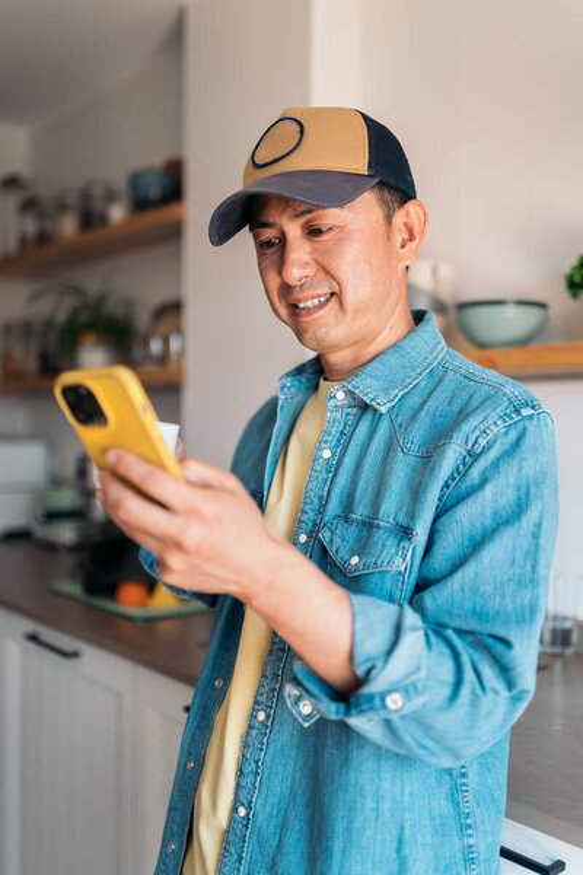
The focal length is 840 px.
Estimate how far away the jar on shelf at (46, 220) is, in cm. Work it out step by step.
Endpoints: (47, 197), (46, 244)
Actual span ≈ 17.9 cm
Apparent span = √((47 − 46)² + (244 − 197)²) = 47 px
Depth = focal length × actual span / apparent span = 840 × 17.9 / 47 = 319.9 cm
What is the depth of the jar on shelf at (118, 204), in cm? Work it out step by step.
Endpoints: (115, 188), (112, 225)
Actual span ≈ 12.2 cm
Apparent span = √((115 − 112)² + (225 − 188)²) = 37 px
Depth = focal length × actual span / apparent span = 840 × 12.2 / 37 = 277.0 cm
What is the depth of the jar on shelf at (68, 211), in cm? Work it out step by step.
Endpoints: (65, 189), (67, 240)
Actual span ≈ 18.7 cm
Apparent span = √((67 − 65)² + (240 − 189)²) = 51 px
Depth = focal length × actual span / apparent span = 840 × 18.7 / 51 = 308.0 cm
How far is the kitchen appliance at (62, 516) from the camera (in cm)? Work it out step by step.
Endpoints: (34, 516), (103, 516)
Actual span ≈ 24.6 cm
Apparent span = 103 − 34 = 69 px
Depth = focal length × actual span / apparent span = 840 × 24.6 / 69 = 299.5 cm
